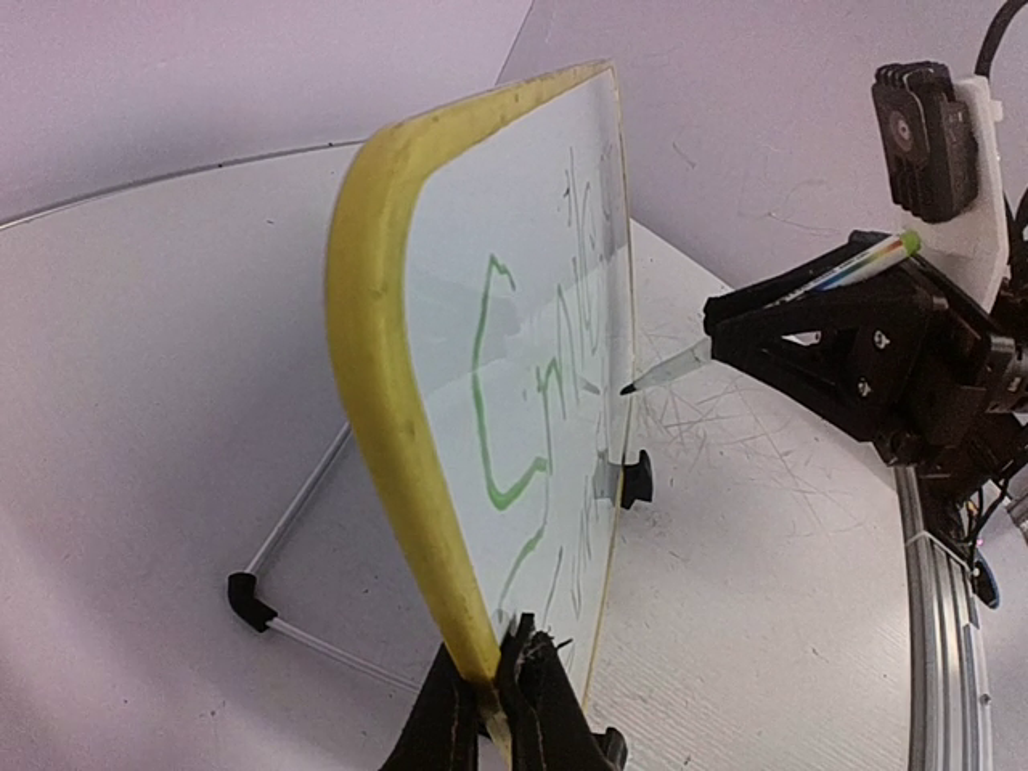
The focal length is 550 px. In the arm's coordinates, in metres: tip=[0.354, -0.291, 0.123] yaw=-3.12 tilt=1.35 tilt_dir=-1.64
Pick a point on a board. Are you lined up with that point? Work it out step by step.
Board: pixel (479, 314)
Spot straight below the gripper: (501, 652)
Gap right in the image ≈ -0.023 m
Gap up in the image ≈ 0.026 m
Image right, in the arm's axes = (cos(yaw), sin(yaw)) = (cos(-3.12), sin(-3.12)) = (-1.000, -0.022)
Image up, in the arm's axes = (-sin(yaw), cos(yaw)) = (0.022, -1.000)
Move = gap right · image right + gap up · image up = -0.023 · (-1.000, -0.022) + 0.026 · (0.022, -1.000) = (0.024, -0.025) m
New position = tip + move = (0.354, -0.291) + (0.024, -0.025) = (0.378, -0.316) m
Distance to move = √(0.024² + (-0.025)²) = 0.035 m
Lined up (within 0.02 m)? 0.035 ≥ 0.02, so no
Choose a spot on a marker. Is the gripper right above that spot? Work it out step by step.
Marker: pixel (890, 249)
Spot straight below the gripper: (501, 652)
Gap right in the image ≈ 0.127 m
Gap up in the image ≈ 0.118 m
Image right, in the arm's axes = (cos(yaw), sin(yaw)) = (cos(-3.12), sin(-3.12)) = (-1.000, -0.022)
Image up, in the arm's axes = (-sin(yaw), cos(yaw)) = (0.022, -1.000)
Move = gap right · image right + gap up · image up = 0.127 · (-1.000, -0.022) + 0.118 · (0.022, -1.000) = (-0.124, -0.121) m
New position = tip + move = (0.354, -0.291) + (-0.124, -0.121) = (0.230, -0.412) m
Distance to move = √((-0.124)² + (-0.121)²) = 0.173 m
Lined up (within 0.02 m)? 0.173 ≥ 0.02, so no
